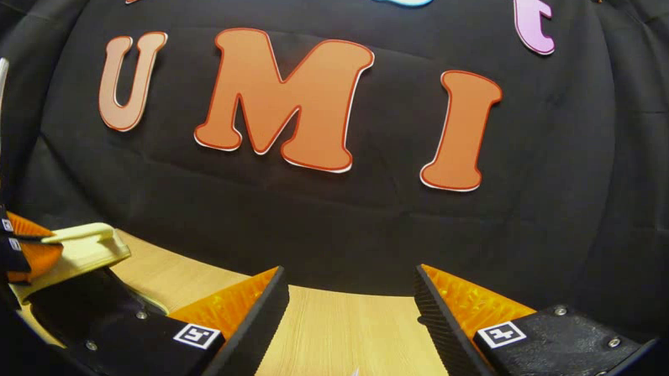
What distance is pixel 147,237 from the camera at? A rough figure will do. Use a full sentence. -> The range from the camera to pixel 147,237 is 622 mm.
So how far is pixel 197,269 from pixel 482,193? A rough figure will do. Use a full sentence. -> The distance from pixel 197,269 to pixel 482,193 is 750 mm.
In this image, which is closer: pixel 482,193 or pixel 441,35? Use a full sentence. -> From the camera's viewpoint, the closer of pixel 482,193 and pixel 441,35 is pixel 441,35.
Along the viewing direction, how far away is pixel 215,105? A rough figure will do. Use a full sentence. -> The camera sees pixel 215,105 at a depth of 512 mm.
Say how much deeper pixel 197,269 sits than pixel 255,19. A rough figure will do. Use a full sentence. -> In this image, pixel 197,269 is behind pixel 255,19 by roughly 147 mm.
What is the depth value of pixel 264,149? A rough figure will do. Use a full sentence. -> Pixel 264,149 is at a depth of 534 mm.
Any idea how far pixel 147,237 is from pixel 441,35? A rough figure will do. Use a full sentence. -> A string stretched from pixel 147,237 to pixel 441,35 would measure 972 mm.
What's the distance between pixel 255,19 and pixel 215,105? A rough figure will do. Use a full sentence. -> The real-world distance between pixel 255,19 and pixel 215,105 is approximately 244 mm.
